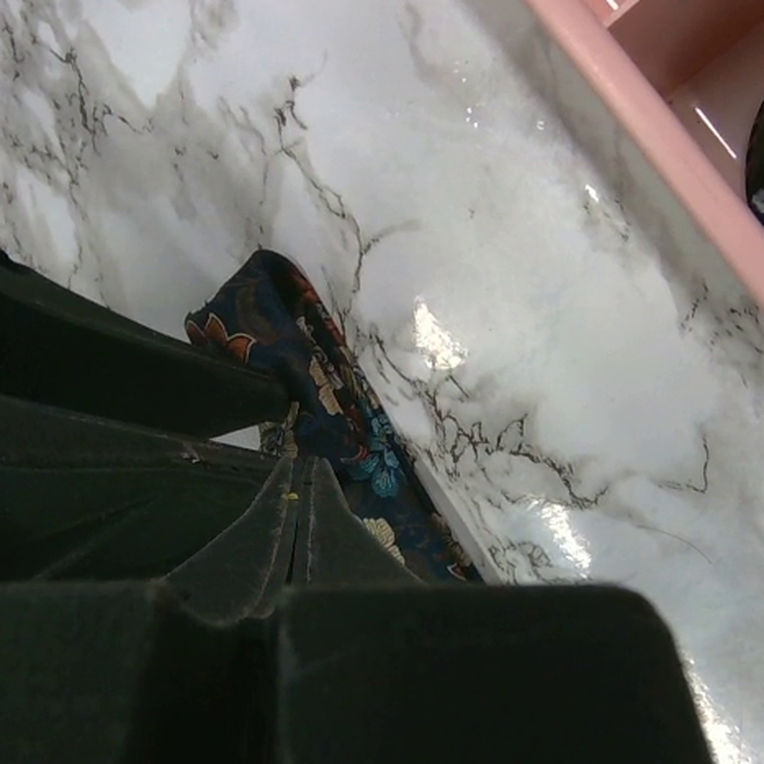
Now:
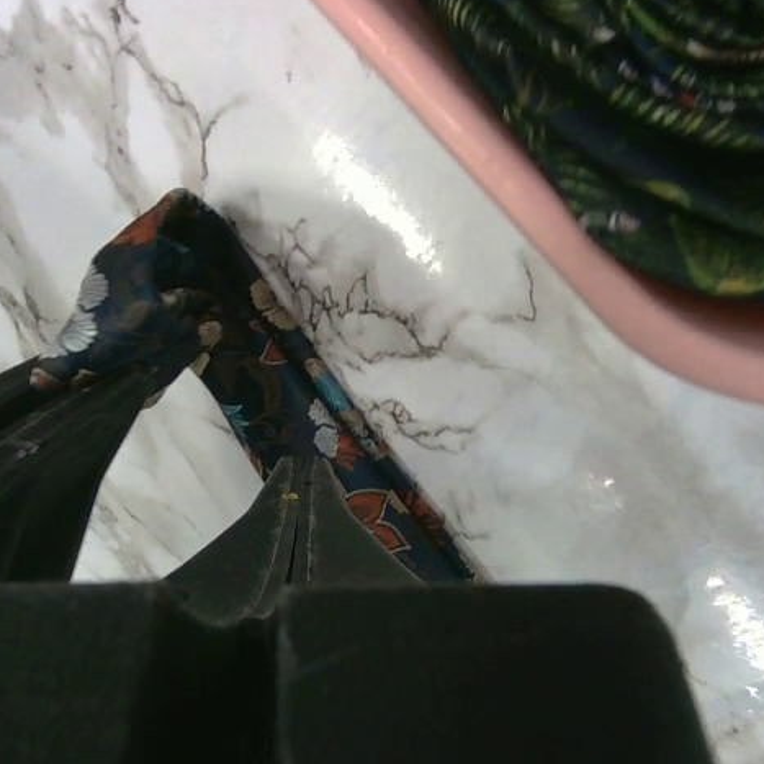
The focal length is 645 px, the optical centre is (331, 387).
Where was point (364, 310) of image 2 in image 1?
[515, 451]
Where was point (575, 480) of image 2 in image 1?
[722, 649]
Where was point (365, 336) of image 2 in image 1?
[512, 476]
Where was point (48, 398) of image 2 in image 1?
moved
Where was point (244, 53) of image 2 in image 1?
[424, 181]
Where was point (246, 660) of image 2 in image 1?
on the gripper
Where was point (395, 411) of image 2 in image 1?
[532, 554]
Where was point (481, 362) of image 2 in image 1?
[639, 522]
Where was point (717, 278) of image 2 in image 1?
out of view
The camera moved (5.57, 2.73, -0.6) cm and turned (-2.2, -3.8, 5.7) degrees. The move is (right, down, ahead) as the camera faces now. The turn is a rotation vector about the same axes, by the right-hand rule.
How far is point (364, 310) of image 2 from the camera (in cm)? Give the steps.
In image 1: (515, 451)
Lens distortion: small
Without the rotation = (515, 451) rotated by (2.2, 3.8, -5.7) degrees = (566, 406)
Shift in x = 566 - 364 = 202 px
Pixels from centre = 566 - 331 = 235 px
Depth = (focal length * move right - pixels from centre * move ahead) / shift = (645 * 5.57 - 235 * (-0.6)) / 202 = (3592.65 - (-141)) / 202 = 3733.65 / 202 = 18.5 cm
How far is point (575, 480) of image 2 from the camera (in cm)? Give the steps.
In image 1: (722, 649)
Lens distortion: small
Without the rotation = (722, 649) rotated by (2.2, 3.8, -5.7) degrees = (801, 588)
Shift in x = 801 - 575 = 226 px
Pixels from centre = 801 - 331 = 470 px
Depth = (focal length * move right - pixels from centre * move ahead) / shift = (645 * 5.57 - 470 * (-0.6)) / 226 = (3592.65 - (-282)) / 226 = 3874.65 / 226 = 17.1 cm
